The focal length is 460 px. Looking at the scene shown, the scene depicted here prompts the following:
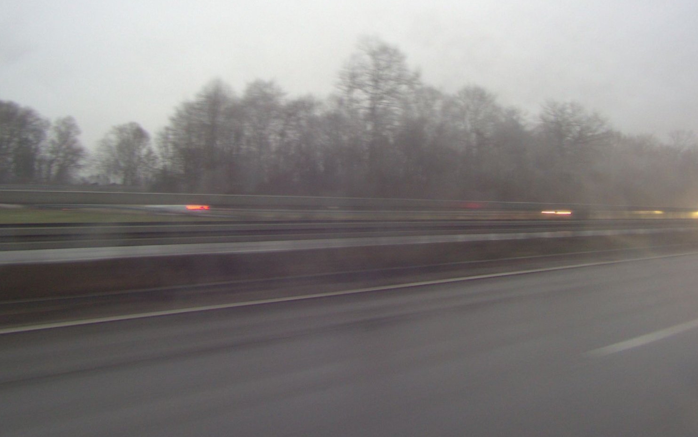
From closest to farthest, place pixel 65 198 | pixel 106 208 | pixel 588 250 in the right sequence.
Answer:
pixel 65 198
pixel 106 208
pixel 588 250

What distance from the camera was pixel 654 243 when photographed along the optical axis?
16.8m

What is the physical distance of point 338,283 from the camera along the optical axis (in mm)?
8288

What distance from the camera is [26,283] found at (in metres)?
6.05

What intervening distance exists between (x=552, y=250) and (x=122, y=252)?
35.3 ft

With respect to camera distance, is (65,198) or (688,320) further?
(65,198)

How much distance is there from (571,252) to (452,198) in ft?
13.3

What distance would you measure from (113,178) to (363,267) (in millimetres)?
4680

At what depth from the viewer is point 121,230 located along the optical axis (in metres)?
7.15

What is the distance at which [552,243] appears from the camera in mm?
13207

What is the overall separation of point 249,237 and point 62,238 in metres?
3.03

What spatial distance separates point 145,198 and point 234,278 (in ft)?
6.45

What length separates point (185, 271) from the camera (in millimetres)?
7291

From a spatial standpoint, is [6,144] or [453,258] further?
[453,258]

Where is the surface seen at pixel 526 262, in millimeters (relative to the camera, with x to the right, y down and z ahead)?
(4065, 973, 10972)

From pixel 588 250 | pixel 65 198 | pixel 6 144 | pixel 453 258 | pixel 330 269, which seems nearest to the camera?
pixel 6 144

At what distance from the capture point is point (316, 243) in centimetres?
977

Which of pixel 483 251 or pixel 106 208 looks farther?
pixel 483 251

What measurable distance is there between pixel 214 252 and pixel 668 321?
7028 mm

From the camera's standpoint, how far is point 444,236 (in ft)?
39.8

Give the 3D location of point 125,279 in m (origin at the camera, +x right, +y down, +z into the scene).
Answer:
(-3.28, 0.86, 6.61)

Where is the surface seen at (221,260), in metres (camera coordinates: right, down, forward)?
(-2.18, 0.68, 7.80)

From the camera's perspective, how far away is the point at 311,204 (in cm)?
961
